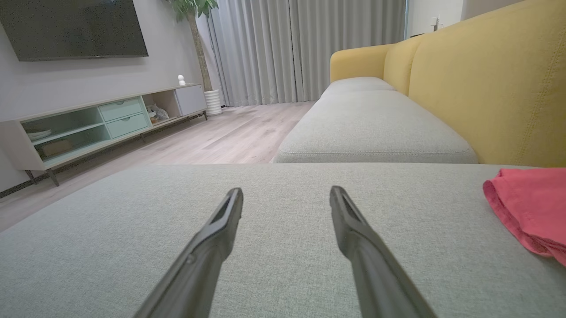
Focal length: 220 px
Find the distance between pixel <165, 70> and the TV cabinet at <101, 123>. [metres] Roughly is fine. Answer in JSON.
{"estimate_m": 1.3}
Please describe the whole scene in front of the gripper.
The gripper's two dark fingers are above a grey-green upholstered seat, with a red cloth at the right edge. More grey seating with a yellow back runs off towards long grey curtains. On the left, a wall-mounted TV hangs above a low cabinet, with a potted plant near the curtains.
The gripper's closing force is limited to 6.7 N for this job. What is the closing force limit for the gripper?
The closing force limit is 6.7 N.
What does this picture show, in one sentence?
It shows a living room seen from a gripper over a sofa seat, with a red cloth to the right and a TV and low cabinet to the left.
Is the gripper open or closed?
The gripper is open, with a gap between its two fingers.
